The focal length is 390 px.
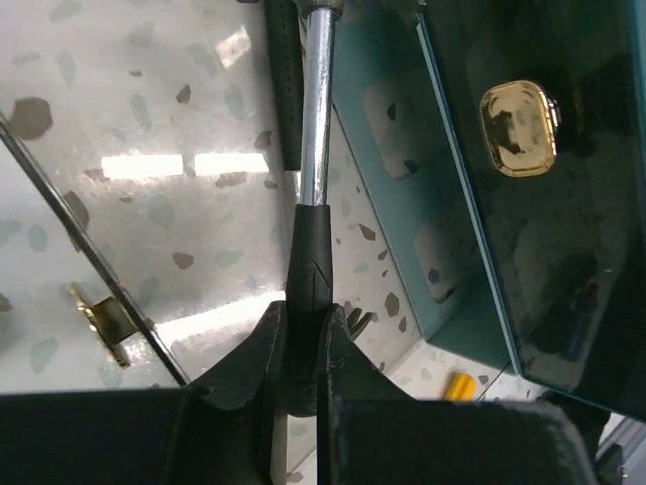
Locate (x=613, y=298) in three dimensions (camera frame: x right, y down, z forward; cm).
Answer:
(13.2, 2.4, 18.0)

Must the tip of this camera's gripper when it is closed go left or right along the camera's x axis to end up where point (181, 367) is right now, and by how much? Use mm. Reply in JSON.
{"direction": "left", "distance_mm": 71}

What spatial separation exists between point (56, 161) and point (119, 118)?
1.33 inches

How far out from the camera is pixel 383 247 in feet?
0.942

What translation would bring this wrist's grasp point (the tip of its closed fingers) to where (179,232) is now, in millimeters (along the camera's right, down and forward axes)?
(-70, -31, 56)

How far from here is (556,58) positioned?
14.8 centimetres

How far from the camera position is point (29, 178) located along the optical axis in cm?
16.6

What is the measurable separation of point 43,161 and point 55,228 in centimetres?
3.0

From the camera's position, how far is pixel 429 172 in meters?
0.308

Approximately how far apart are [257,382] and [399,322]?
9.40 inches

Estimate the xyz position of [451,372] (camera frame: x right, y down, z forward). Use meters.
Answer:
(0.108, 0.112, 0.347)

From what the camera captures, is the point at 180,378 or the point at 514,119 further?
the point at 180,378

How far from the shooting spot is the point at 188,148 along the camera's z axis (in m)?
0.203

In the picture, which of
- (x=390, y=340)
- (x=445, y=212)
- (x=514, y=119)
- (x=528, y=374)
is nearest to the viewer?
(x=514, y=119)

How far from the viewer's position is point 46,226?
171mm

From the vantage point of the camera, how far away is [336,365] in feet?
0.285

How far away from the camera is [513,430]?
1.24 inches

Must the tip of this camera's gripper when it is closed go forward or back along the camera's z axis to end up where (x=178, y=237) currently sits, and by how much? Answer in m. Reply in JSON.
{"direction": "forward", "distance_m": 0.056}

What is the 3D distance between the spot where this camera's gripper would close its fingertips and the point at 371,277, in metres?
0.141

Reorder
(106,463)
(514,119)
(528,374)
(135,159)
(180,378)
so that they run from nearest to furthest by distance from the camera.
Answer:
(106,463), (514,119), (135,159), (180,378), (528,374)

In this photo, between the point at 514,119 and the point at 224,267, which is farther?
the point at 224,267

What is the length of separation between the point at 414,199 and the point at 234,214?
5.65 inches

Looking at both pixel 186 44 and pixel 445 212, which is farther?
pixel 445 212

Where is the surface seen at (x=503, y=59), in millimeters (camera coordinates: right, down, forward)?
(72, -78, 163)

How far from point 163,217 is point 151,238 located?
0.012 metres

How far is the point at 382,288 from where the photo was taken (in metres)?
0.290

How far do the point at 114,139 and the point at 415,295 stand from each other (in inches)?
8.92
